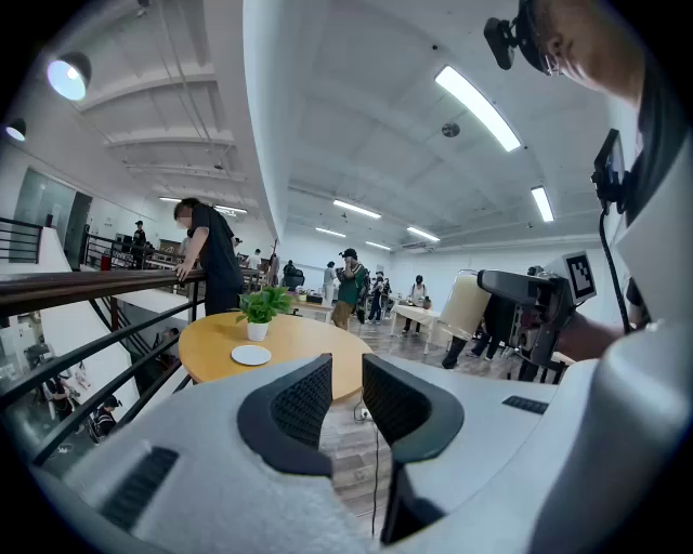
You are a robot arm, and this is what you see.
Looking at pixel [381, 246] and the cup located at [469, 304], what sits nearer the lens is the cup located at [469, 304].
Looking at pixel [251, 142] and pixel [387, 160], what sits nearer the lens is pixel [251, 142].
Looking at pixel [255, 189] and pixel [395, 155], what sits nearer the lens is pixel [255, 189].
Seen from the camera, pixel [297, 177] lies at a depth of 3.80 m.
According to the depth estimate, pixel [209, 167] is 3.06 m from the camera.
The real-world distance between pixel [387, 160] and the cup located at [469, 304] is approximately 3.68 m.
